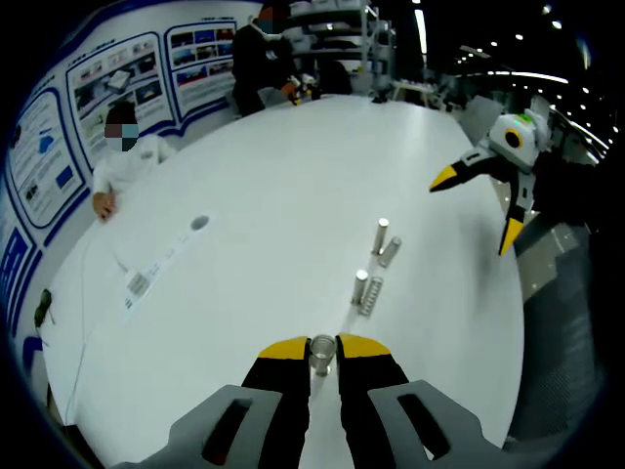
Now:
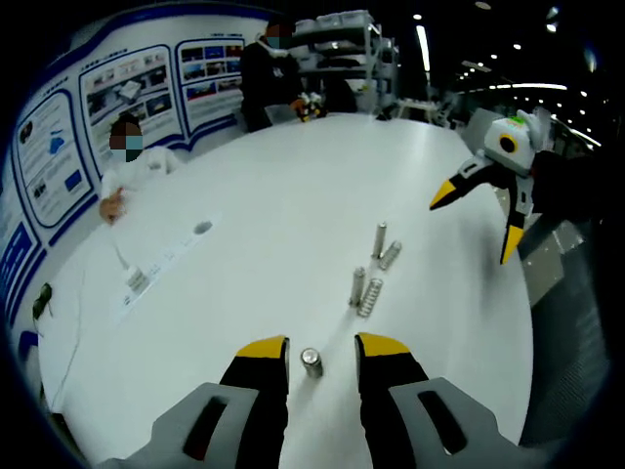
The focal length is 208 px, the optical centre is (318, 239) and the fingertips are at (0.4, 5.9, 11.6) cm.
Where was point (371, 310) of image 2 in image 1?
[372, 308]
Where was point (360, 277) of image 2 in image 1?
[363, 281]
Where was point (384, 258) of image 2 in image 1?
[383, 254]
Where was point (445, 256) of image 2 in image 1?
[443, 251]
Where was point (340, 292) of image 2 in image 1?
[341, 290]
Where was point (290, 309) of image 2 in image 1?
[293, 309]
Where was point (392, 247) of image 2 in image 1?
[391, 243]
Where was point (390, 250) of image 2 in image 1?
[389, 246]
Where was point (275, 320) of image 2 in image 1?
[279, 321]
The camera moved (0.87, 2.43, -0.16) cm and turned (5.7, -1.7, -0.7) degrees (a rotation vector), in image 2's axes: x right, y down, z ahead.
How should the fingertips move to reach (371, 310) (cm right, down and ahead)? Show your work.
Same point in image 1: (372, 308)
Lens distortion: small
With the camera's turn undone = (372, 308) rotated by (-5.7, 1.7, 0.7) degrees = (380, 333)
Parallax in y = 333 - 310 = 23 px
Pixels from centre = 333 - 239 = 94 px
Depth = (focal length · move down - pixels from centre · move ahead) / parallax = (208 · 2.43 - 94 · (-0.16)) / 23 = (505.44 - (-15.04)) / 23 = 520.48 / 23 = 22.6 cm
Right of the camera ≈ 6.2 cm
Down from the camera ≈ 8.2 cm
From the fingertips = (right, down, depth) - fingertips = (6.2, 8.2, 22.6) - (0.4, 5.9, 11.6) = (5.8, 2.3, 11.0) cm
Would the fingertips close on that exact spot? no
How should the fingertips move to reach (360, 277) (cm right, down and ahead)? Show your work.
Same point in image 1: (363, 281)
Lens distortion: small
With the camera's turn undone = (363, 281) rotated by (-5.7, 1.7, 0.7) degrees = (370, 304)
Parallax in y = 304 - 277 = 27 px
Pixels from centre = 304 - 239 = 65 px
Depth = (focal length · move down - pixels from centre · move ahead) / parallax = (208 · 2.43 - 65 · (-0.16)) / 27 = (505.44 - (-10.4)) / 27 = 515.84 / 27 = 19.1 cm
Right of the camera ≈ 4.0 cm
Down from the camera ≈ 3.6 cm
From the fingertips = (right, down, depth) - fingertips = (4.0, 3.6, 19.1) - (0.4, 5.9, 11.6) = (3.6, -2.3, 7.5) cm
Would the fingertips close on that exact spot? no
